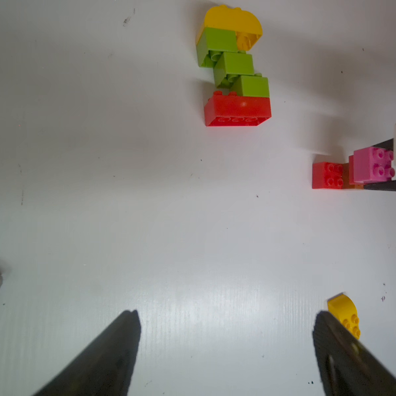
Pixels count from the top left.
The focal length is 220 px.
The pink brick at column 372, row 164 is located 0.239 m from the end effector's fingertips.
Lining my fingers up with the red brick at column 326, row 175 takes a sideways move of 0.128 m to the right.
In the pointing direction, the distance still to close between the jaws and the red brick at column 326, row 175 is 0.200 m.
